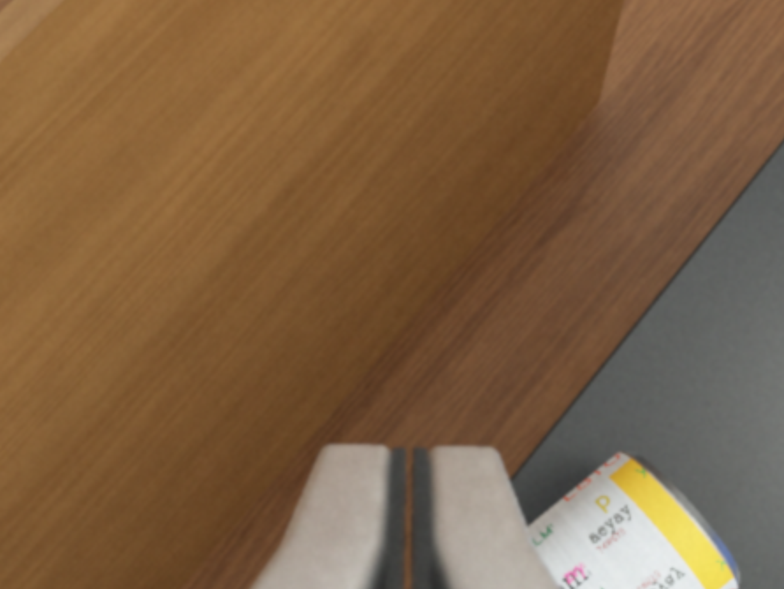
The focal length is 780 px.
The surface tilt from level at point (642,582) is 8 degrees.
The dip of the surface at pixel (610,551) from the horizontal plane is 18 degrees.
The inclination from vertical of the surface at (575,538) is 51 degrees.
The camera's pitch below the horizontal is 74 degrees.
